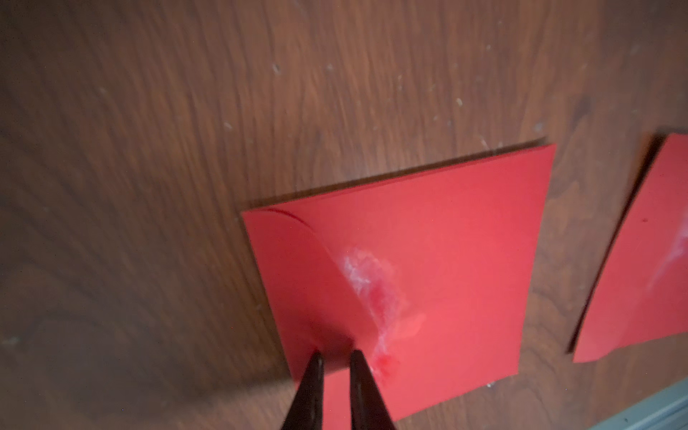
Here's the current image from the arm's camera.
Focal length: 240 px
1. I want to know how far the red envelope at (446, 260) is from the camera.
9.3 cm
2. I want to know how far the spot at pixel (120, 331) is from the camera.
7.6 cm
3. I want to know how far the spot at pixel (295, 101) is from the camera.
6.7 cm
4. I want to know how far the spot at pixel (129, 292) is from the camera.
7.3 cm
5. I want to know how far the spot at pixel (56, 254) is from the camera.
6.6 cm
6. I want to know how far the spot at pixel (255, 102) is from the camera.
6.5 cm
